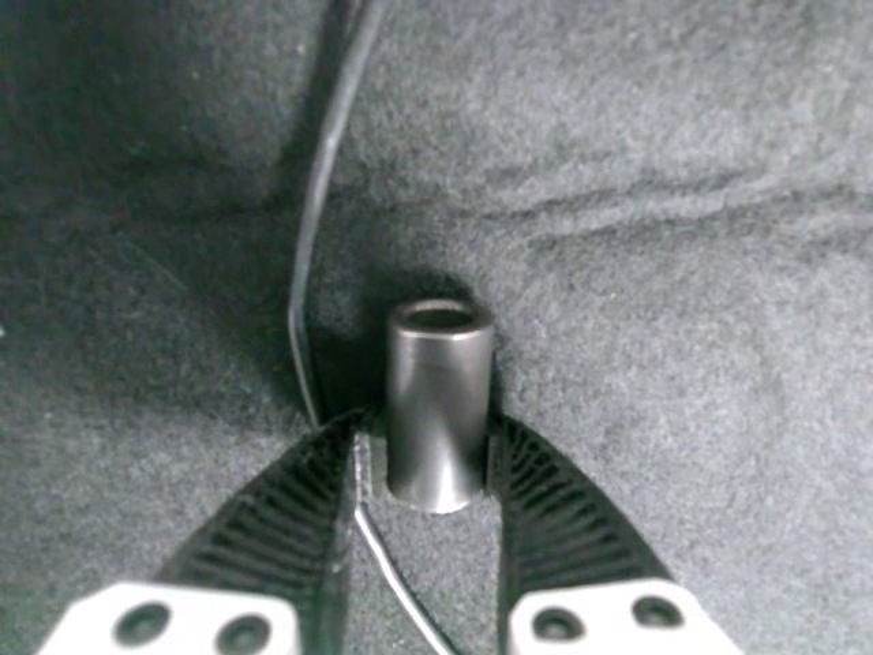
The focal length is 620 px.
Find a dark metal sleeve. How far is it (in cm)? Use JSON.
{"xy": [438, 404], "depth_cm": 12.0}
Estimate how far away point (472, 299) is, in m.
0.14
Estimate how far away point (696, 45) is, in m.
0.13
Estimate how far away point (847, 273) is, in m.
0.14
